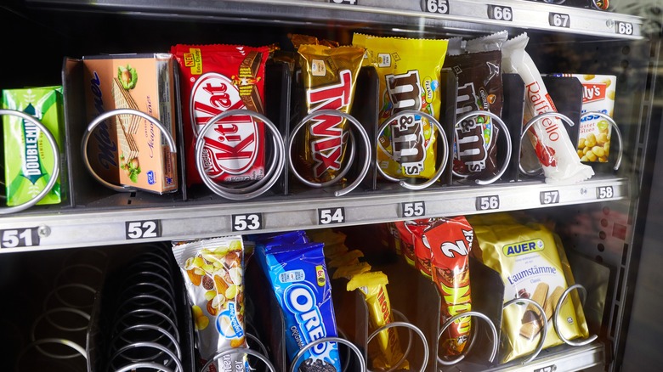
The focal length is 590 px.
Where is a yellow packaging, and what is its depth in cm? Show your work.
Pixel: (407, 93)
Edges: (404, 39), (410, 177)
Span in pixels = √((410 − 404)² + (177 − 39)²) = 138 px
Real span ≈ 12.3 cm
Depth = focal length × real span / span in pixels = 590 × 12.3 / 138 = 52.6 cm
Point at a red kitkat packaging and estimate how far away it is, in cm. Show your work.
Pixel: (220, 95)
Edges: (217, 44), (229, 182)
Span in pixels = √((229 − 217)² + (182 − 44)²) = 139 px
Real span ≈ 10.7 cm
Depth = focal length × real span / span in pixels = 590 × 10.7 / 139 = 45.4 cm
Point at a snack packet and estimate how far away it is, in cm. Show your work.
Pixel: (544, 128)
Edges: (510, 40), (571, 183)
Span in pixels = √((571 − 510)² + (183 − 40)²) = 155 px
Real span ≈ 14.4 cm
Depth = focal length × real span / span in pixels = 590 × 14.4 / 155 = 54.8 cm
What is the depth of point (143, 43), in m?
0.584
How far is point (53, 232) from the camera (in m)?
0.416
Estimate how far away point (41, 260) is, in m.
0.573
